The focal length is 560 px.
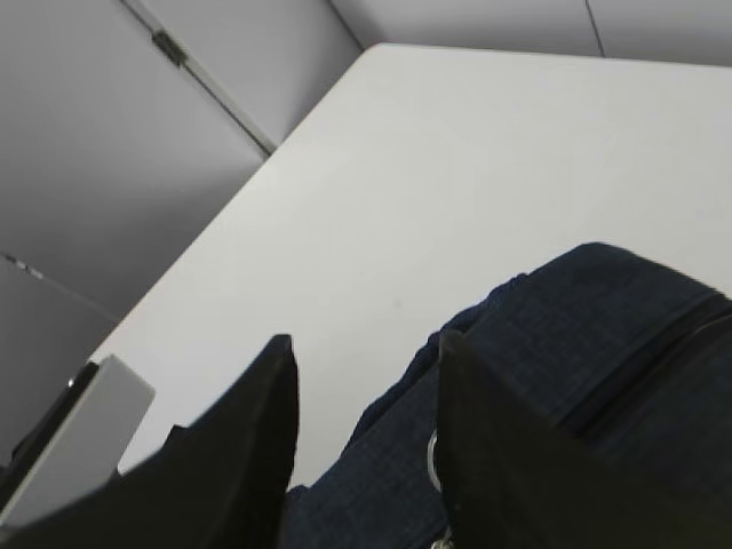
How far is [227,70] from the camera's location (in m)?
0.691

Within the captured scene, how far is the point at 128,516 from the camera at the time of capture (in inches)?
2.38

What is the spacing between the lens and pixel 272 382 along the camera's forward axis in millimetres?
94

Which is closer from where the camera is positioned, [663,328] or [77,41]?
[663,328]

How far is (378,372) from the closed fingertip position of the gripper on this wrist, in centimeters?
33.9

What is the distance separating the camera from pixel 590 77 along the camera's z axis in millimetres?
530

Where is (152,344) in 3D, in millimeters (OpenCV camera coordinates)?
(-243, 102, 634)

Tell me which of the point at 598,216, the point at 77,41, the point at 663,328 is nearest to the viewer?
the point at 663,328

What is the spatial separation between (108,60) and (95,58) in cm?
1.2

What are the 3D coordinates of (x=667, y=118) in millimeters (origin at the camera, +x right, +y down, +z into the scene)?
(241, -109, 457)

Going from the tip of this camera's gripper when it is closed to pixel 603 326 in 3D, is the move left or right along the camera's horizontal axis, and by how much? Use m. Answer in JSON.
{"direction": "right", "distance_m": 0.078}

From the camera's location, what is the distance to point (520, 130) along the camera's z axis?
53.2 cm

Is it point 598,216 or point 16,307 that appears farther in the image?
point 16,307

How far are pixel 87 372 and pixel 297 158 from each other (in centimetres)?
53.4

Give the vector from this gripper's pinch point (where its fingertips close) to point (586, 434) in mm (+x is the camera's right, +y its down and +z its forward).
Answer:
(67, 29, 51)

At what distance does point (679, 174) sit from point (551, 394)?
0.314 metres

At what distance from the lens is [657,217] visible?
408 millimetres

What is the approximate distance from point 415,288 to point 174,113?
0.395 m

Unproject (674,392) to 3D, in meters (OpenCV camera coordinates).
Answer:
(0.089, 0.041, 0.165)

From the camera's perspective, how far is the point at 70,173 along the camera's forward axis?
65.1cm

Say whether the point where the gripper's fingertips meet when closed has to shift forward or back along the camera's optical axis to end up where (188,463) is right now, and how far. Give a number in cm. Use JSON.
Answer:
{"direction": "back", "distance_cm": 4.9}

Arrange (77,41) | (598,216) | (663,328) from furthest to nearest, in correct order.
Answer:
(77,41), (598,216), (663,328)

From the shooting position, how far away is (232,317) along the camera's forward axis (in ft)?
1.938

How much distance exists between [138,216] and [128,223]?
1.5 centimetres

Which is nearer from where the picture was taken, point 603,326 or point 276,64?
point 603,326

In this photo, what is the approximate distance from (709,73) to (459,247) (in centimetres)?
24.7

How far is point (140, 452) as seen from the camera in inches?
21.60
